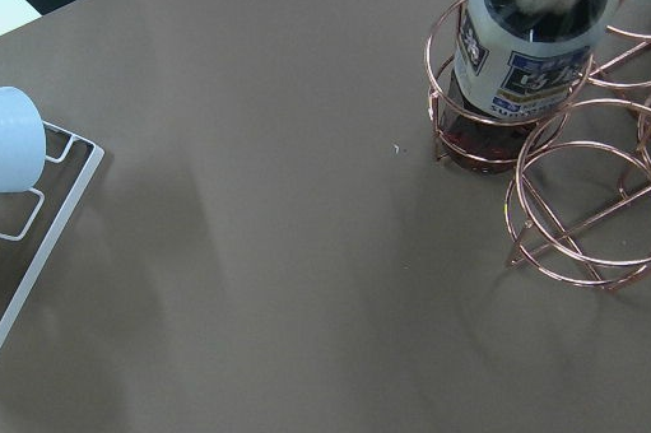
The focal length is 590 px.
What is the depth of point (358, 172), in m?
0.444
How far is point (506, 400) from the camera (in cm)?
37.5
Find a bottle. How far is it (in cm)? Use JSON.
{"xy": [542, 1], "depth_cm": 24.3}
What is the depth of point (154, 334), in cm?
44.8
